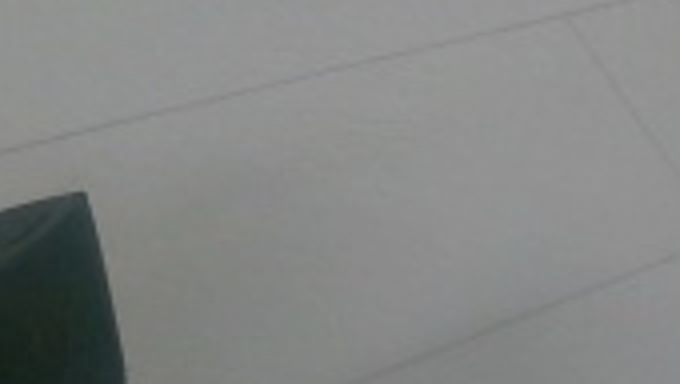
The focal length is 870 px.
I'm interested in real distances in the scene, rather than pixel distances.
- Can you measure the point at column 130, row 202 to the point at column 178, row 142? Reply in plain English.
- The distance is about 2.2 cm.
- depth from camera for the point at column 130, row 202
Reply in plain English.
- Around 23.4 cm.
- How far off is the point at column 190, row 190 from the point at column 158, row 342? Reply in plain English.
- Best guess: 4.4 cm.
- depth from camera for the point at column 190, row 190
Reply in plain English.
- Close to 23.7 cm.
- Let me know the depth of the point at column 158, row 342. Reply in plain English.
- I'd estimate 21.1 cm.
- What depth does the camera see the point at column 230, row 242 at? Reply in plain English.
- Roughly 22.8 cm from the viewpoint.
